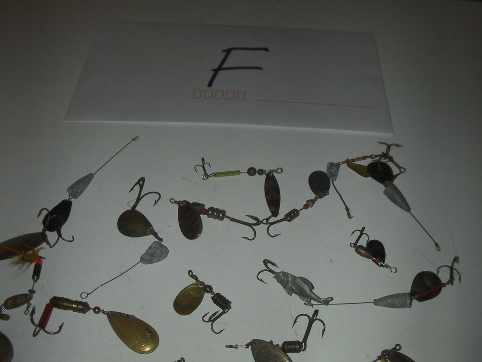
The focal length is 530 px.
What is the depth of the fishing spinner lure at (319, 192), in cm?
31.1
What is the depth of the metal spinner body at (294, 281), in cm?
27.8
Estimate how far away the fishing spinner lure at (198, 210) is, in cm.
30.0
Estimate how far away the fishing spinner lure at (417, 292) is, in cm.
27.3
